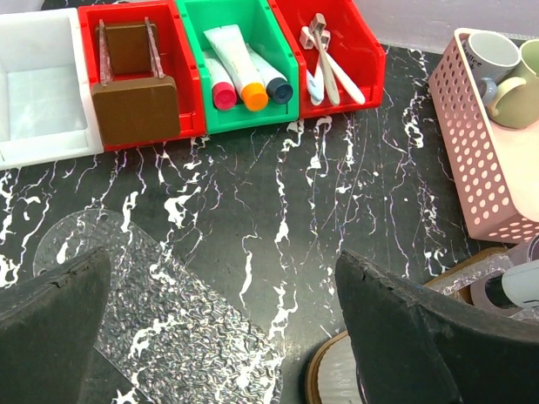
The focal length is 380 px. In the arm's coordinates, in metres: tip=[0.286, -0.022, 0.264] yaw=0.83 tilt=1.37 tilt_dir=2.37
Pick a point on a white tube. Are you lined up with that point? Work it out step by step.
White tube: pixel (223, 37)
Spot straight below the gripper: (199, 349)
Offset right in the picture ≈ 0.017 m
Offset up in the picture ≈ 0.387 m
Picture right, in the arm's axes = (cos(yaw), sin(yaw)) = (cos(0.83), sin(0.83)) = (0.675, 0.738)
Picture up, in the arm's axes = (-sin(yaw), cos(yaw)) = (-0.738, 0.675)
Move = offset right · picture right + offset up · picture up = 0.017 · (0.675, 0.738) + 0.387 · (-0.738, 0.675) = (-0.274, 0.274) m
Target = tip + move = (0.286, -0.022) + (-0.274, 0.274) = (0.012, 0.252) m
Length of the move = √((-0.274)² + 0.274²) = 0.387 m
Lined up (within 0.02 m)? 0.387 ≥ 0.02, so no
